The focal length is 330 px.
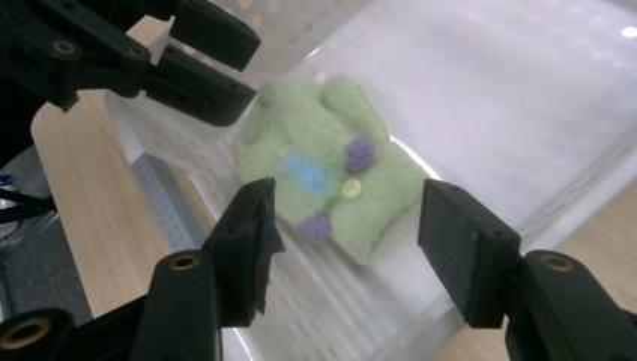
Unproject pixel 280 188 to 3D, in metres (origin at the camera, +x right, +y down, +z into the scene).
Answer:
(-0.020, 0.005, 0.175)

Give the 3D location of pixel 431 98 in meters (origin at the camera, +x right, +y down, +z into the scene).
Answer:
(0.075, -0.054, 0.214)

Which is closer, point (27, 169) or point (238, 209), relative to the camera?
point (238, 209)

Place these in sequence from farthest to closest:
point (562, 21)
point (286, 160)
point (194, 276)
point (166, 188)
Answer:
1. point (562, 21)
2. point (286, 160)
3. point (166, 188)
4. point (194, 276)

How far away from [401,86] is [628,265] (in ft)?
0.507

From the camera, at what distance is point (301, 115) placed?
0.554 ft

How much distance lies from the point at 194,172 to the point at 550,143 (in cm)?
20.7

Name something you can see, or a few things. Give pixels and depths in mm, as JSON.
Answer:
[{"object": "plush toy", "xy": [331, 176], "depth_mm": 167}]

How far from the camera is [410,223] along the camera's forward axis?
19.1 centimetres

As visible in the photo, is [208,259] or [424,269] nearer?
[208,259]

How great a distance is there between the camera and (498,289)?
72mm

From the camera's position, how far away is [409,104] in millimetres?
218

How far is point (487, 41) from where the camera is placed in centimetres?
21.4

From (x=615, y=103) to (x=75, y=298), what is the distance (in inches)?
55.08

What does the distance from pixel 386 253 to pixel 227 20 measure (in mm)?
151

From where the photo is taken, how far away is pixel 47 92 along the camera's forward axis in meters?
0.104

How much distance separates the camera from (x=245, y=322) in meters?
0.072

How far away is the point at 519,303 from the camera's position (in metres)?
0.067
